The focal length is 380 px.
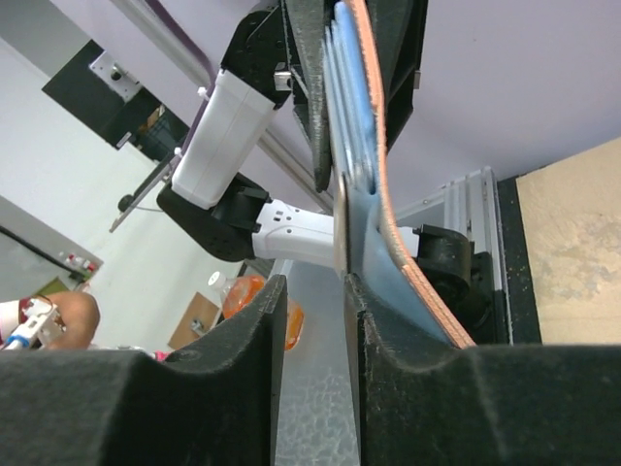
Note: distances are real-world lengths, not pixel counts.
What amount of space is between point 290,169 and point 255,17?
465 millimetres

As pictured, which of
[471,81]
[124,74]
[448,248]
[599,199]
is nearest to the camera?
[448,248]

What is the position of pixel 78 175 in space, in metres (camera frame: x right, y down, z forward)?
(-1.607, -0.423, 2.536)

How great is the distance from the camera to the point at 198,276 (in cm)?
290.3

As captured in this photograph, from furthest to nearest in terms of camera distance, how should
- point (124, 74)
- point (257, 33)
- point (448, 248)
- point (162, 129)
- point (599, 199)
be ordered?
point (162, 129), point (124, 74), point (599, 199), point (448, 248), point (257, 33)

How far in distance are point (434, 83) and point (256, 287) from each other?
45.8cm

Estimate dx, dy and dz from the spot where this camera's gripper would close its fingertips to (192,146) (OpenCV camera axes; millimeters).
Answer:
(-123, -108, 231)

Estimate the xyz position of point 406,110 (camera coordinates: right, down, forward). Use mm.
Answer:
(47, -67, 199)

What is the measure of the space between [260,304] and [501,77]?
597mm

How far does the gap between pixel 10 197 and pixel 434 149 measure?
2.614 meters

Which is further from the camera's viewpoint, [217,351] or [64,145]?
[64,145]

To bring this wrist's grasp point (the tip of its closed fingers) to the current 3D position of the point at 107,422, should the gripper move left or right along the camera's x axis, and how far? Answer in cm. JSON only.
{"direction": "left", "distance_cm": 1.6}

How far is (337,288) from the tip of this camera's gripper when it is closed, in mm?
633

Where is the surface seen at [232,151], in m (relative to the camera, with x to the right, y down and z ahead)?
(-0.084, -0.086, 0.378)

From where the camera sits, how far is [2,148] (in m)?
2.303

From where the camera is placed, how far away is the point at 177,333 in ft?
8.883

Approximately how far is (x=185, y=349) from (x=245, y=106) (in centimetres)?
30.0

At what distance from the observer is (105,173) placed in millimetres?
2649

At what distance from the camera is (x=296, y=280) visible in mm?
912

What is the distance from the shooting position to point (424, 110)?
2.068 feet

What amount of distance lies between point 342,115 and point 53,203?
2849 millimetres

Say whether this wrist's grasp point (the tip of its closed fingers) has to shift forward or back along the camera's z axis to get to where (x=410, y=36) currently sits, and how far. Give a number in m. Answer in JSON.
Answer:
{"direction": "forward", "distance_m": 0.022}

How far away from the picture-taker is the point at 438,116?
632 mm

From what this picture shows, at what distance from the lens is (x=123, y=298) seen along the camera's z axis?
8.400 ft

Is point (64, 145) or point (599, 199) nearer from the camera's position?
point (599, 199)

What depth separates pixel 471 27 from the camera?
0.524 m
